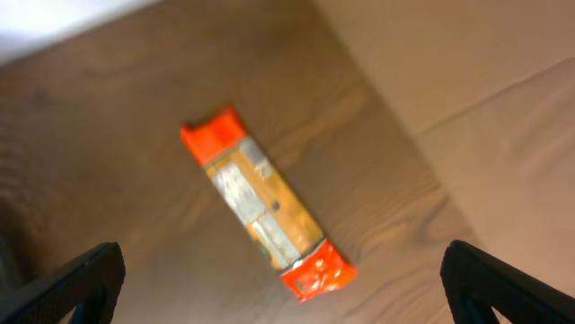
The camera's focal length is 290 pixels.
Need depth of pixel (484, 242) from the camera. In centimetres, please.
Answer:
46.1 cm
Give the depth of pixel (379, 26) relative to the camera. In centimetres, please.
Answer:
41.3 cm
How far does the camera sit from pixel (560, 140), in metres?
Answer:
0.285 m
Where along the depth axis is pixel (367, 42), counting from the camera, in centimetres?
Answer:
45.4 cm
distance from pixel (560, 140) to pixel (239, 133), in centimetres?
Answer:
36.3 cm
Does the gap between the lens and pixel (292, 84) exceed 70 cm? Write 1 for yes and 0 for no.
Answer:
0
